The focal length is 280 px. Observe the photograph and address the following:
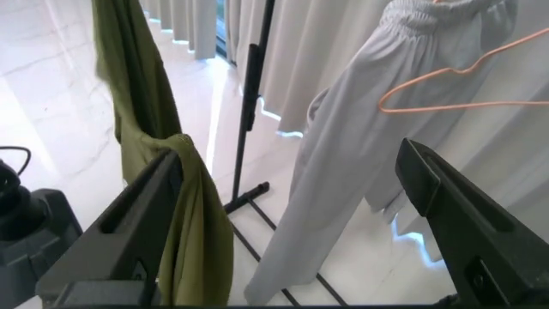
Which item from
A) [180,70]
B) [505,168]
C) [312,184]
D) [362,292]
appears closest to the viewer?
[312,184]

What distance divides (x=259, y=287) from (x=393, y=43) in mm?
675

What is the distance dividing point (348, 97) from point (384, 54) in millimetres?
71

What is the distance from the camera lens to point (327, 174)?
1.618 ft

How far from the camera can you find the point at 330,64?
130.3 cm

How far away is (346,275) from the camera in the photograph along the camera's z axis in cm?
110.4

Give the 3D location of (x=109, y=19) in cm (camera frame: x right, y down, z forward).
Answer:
(-18.1, -15.2, 31.1)

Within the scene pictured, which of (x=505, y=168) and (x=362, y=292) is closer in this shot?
(x=505, y=168)

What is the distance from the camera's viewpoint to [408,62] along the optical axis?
0.358 m

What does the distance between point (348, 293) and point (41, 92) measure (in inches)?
73.16

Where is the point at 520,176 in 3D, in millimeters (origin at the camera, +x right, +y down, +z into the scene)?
(799, 71, 876)

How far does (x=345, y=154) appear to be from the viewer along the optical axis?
1.527 ft

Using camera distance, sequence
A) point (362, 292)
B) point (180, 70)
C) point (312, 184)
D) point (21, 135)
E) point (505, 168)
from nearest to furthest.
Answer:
point (312, 184) < point (505, 168) < point (362, 292) < point (21, 135) < point (180, 70)

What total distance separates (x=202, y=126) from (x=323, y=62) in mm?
732

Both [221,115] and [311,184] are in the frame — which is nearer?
[311,184]

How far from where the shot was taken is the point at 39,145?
1.279 m

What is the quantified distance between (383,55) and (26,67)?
211.3 cm

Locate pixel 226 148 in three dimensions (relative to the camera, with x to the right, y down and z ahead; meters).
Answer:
(-0.237, -0.029, 1.473)

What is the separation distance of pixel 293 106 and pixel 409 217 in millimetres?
790

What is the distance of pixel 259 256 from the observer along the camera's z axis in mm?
1091

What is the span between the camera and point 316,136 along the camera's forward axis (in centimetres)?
44.9

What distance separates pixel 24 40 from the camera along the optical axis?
1840mm

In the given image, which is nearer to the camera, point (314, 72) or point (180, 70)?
point (314, 72)
